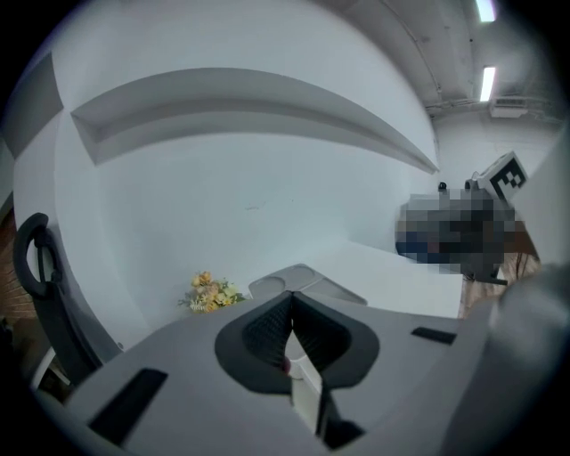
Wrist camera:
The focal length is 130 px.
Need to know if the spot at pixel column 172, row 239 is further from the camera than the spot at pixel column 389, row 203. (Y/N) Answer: N.
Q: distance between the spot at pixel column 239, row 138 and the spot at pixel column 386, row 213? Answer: 116.8 cm.
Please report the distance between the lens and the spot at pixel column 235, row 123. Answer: 40.0 cm.
